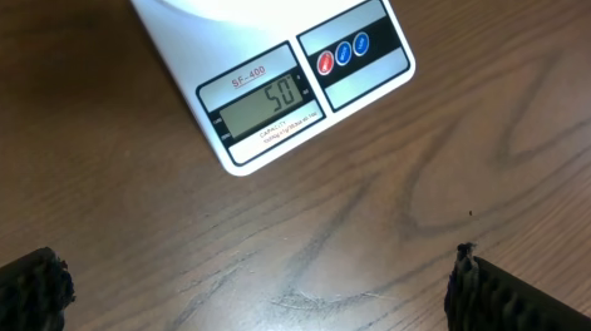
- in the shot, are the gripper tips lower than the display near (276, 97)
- Yes.
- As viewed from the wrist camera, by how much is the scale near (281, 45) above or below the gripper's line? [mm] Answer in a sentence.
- That's 10mm up, gripper frame.
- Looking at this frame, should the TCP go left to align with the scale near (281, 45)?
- no
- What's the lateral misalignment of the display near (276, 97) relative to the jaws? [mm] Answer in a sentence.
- I'd say 9mm right.
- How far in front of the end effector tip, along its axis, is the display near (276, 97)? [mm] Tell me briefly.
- 168mm in the pointing direction.
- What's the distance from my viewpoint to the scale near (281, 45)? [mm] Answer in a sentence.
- I'd say 255mm.
